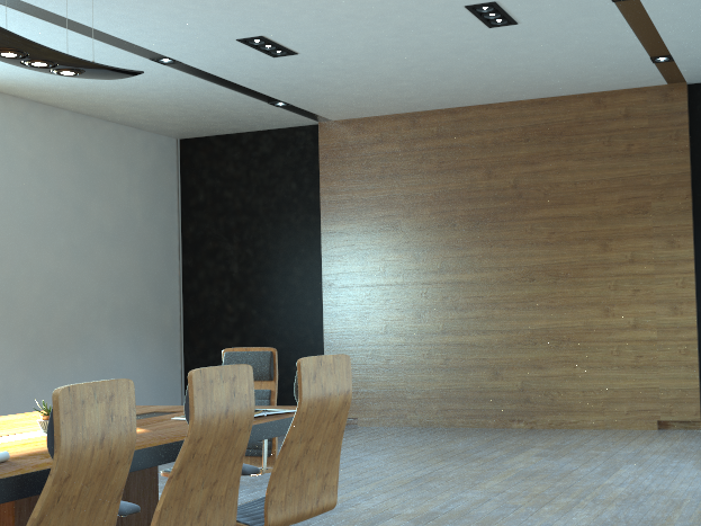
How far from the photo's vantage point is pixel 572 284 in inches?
429

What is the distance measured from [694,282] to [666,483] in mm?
3710

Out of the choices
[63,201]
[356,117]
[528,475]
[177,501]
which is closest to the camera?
[177,501]

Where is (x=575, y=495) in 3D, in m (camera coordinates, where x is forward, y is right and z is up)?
(6.89, 1.58, -1.63)

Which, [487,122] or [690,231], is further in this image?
[487,122]

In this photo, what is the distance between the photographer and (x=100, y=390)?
2.92 metres

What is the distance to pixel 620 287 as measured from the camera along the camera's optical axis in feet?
35.0

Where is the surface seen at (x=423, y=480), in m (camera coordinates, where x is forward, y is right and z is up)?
(7.80, 0.58, -1.71)

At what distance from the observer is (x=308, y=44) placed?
8888 millimetres

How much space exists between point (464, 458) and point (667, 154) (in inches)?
162

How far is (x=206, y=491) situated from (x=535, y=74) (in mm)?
7318

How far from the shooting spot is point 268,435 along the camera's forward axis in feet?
15.9

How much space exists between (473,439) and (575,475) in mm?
2587

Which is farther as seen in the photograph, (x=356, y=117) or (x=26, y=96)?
(x=356, y=117)

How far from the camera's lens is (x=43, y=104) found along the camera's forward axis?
36.6ft

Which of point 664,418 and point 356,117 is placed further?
point 356,117

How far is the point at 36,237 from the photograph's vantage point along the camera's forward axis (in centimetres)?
1097

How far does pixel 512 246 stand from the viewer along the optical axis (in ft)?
36.8

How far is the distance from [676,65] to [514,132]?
2097mm

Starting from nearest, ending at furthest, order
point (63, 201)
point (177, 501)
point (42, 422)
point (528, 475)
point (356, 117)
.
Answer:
point (177, 501), point (42, 422), point (528, 475), point (63, 201), point (356, 117)

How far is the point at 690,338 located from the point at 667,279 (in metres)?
0.67

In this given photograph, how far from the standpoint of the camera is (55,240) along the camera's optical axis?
36.8 feet

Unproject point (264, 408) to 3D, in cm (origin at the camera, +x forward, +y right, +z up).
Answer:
(563, -47, -81)
